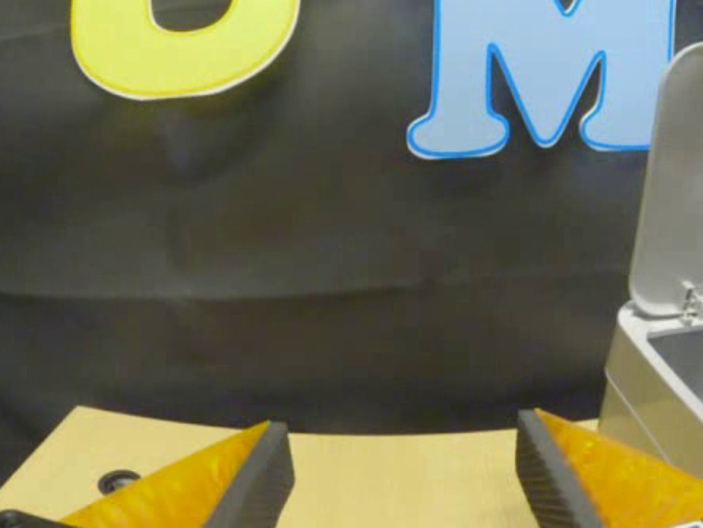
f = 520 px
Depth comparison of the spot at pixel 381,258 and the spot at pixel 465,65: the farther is the spot at pixel 381,258.
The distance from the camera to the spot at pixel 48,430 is seventy-six centimetres.
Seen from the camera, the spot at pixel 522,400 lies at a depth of sixty-seven centimetres.
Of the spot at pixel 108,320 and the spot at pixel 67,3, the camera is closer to the spot at pixel 67,3.
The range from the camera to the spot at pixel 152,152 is fifty-nine centimetres.
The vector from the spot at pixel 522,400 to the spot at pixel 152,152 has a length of sixty-two centimetres.
